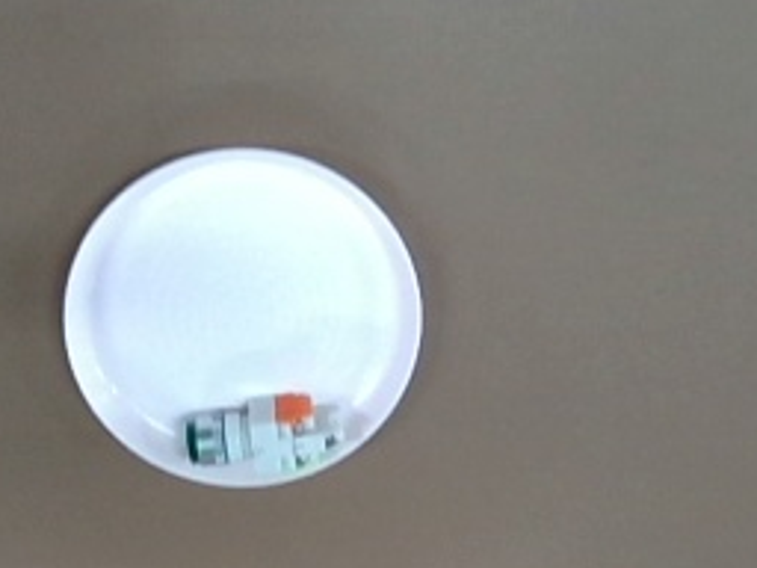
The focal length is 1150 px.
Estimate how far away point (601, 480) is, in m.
0.650
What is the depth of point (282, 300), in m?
0.599
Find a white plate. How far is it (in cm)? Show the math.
Position in the image: (240, 276)
Endpoints: (66, 318), (421, 318)
Size in the image = 421 - 66 = 355 px
Actual size: about 18.4 cm
Distance from the camera = focal length * actual size / size in the image = 1150 * 18.4 / 355 = 59.6 cm
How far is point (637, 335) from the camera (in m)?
0.614
